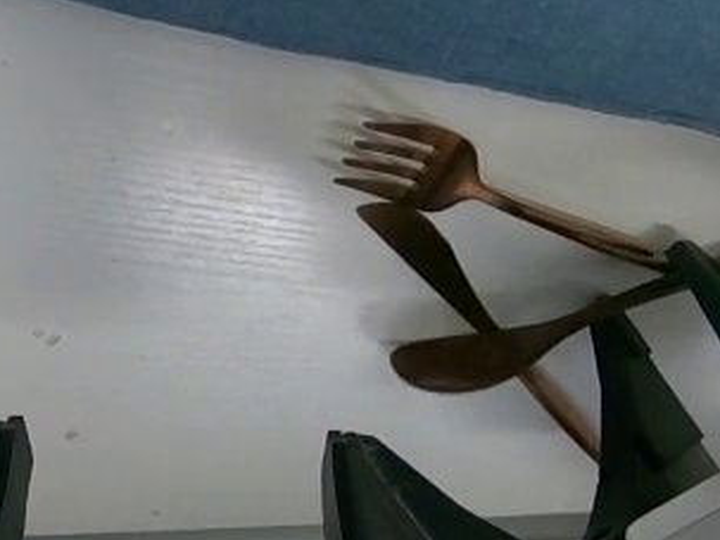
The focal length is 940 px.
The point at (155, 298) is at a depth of 28.2 cm.
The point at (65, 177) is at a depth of 25.0 cm.
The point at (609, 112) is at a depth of 31.3 cm.
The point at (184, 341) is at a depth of 29.4 cm.
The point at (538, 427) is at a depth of 39.3 cm.
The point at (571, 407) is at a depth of 39.4 cm.
